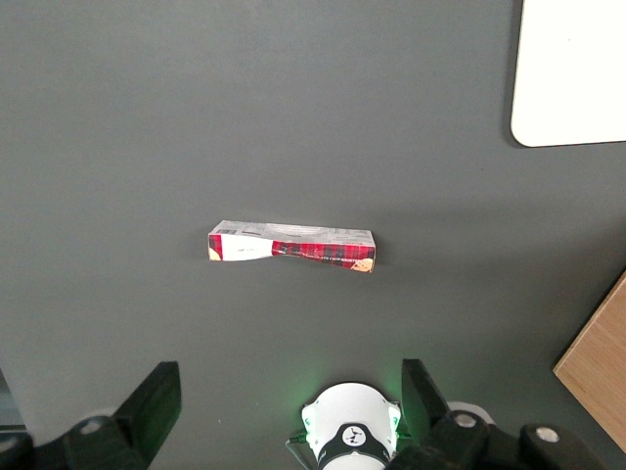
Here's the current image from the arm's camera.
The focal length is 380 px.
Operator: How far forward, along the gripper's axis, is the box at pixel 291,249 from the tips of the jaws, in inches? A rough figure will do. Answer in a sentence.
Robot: Moving straight along its axis, the tool tip reaches the level of the box at pixel 291,249 after 14 in.
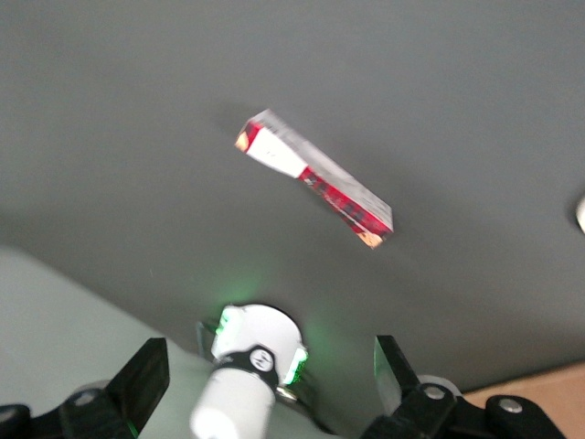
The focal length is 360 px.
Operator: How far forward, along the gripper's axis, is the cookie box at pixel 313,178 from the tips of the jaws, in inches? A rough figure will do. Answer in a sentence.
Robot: Moving straight along its axis, the tool tip reaches the level of the cookie box at pixel 313,178 after 12 in.
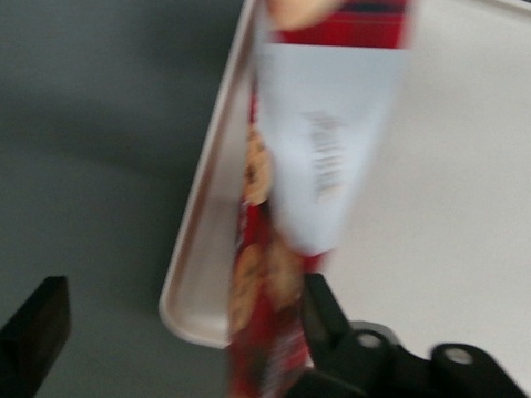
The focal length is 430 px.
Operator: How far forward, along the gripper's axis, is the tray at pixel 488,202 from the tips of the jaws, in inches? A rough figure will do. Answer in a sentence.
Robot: Moving straight along its axis, the tool tip reaches the level of the tray at pixel 488,202 after 4 in.
